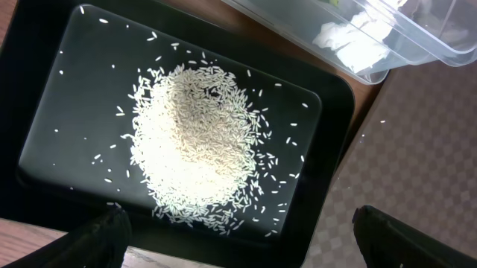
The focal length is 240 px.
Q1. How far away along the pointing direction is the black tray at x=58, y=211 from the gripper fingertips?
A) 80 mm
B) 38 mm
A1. A) 80 mm

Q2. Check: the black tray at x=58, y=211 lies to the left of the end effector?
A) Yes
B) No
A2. A) Yes

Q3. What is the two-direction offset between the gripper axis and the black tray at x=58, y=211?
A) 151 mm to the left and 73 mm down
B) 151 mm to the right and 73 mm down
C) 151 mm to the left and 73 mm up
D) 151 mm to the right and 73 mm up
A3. A) 151 mm to the left and 73 mm down

